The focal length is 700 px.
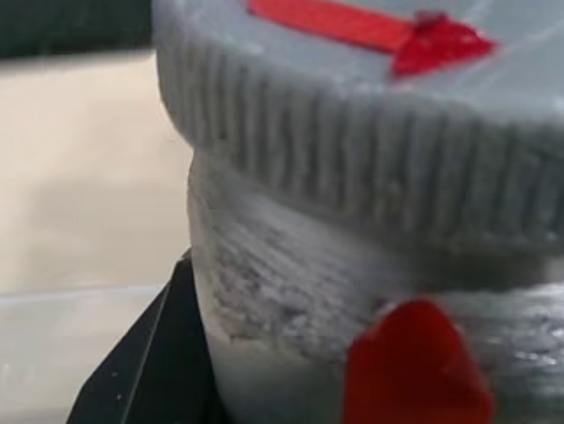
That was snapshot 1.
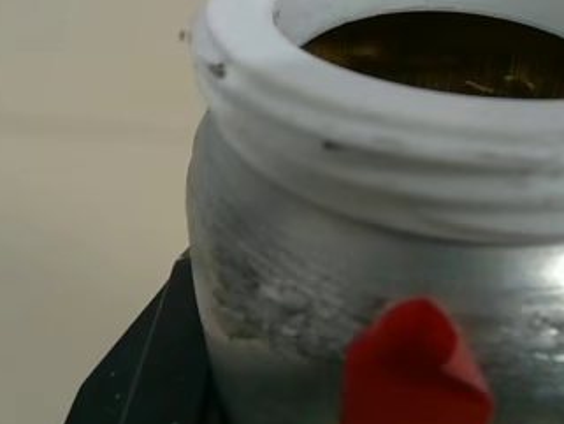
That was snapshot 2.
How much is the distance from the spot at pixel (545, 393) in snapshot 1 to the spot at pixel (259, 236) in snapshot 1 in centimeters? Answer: Just about 2.5 centimeters.
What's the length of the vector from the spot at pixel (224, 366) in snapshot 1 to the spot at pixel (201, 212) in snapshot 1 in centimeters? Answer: 1.4 centimeters
